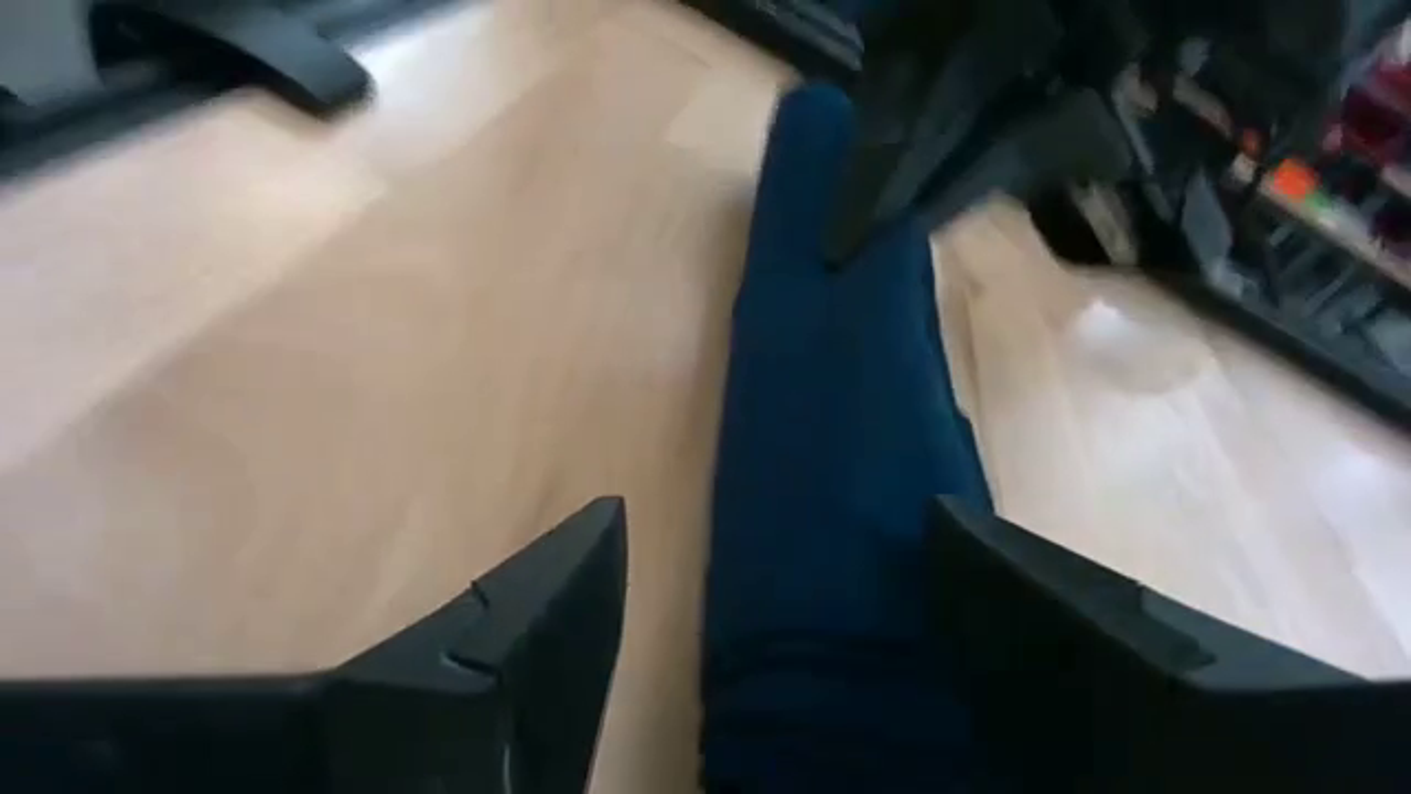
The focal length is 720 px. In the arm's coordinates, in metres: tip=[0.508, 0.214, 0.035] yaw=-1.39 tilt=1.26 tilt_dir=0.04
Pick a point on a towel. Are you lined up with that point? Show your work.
Towel: pixel (838, 488)
Where the gripper would land if it went straight down: (681, 645)
Error right in the picture ≈ 0.016 m
Error up in the picture ≈ 0.016 m
Picture right, in the arm's axes = (cos(yaw), sin(yaw)) = (cos(-1.39), sin(-1.39)) = (0.180, -0.984)
Picture up, in the arm's axes = (-sin(yaw), cos(yaw)) = (0.984, 0.180)
Move = error right × picture right + error up × picture up = 0.016 × (0.180, -0.984) + 0.016 × (0.984, 0.180) = (0.019, -0.013) m
Target = tip + move = (0.508, 0.214) + (0.019, -0.013) = (0.527, 0.201) m
Length of the move = √(0.019² + (-0.013)²) = 0.023 m
Lined up (within 0.02 m)? 0.023 ≥ 0.02, so no
